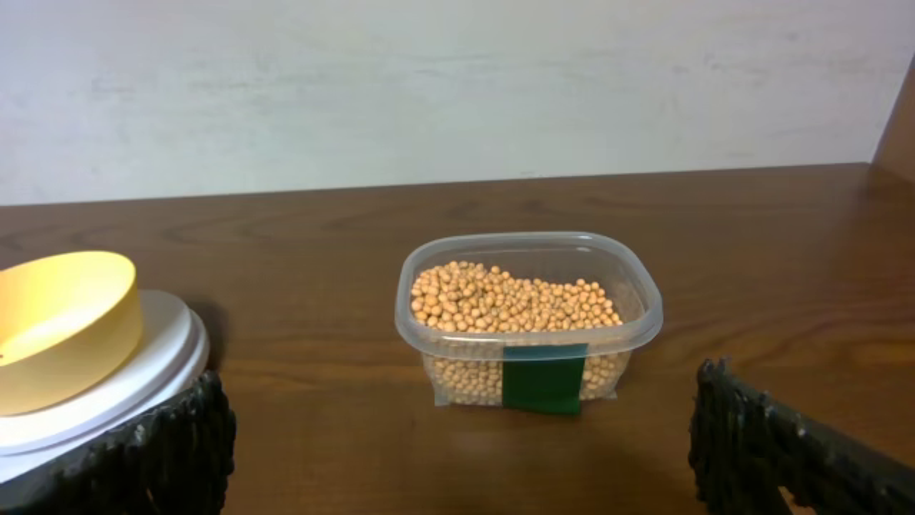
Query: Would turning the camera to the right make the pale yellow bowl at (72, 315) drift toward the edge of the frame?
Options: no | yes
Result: yes
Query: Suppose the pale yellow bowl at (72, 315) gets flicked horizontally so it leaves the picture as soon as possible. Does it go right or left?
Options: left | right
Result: left
